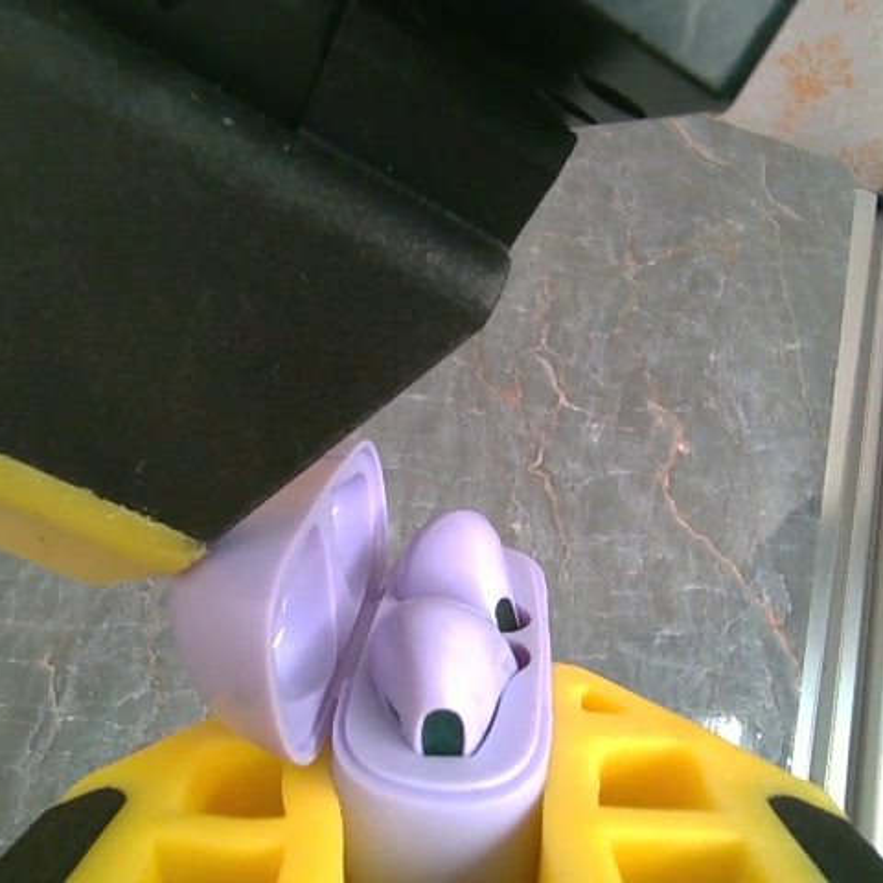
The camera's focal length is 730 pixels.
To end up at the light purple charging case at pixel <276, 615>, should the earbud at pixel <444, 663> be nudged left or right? left
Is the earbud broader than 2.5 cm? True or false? false
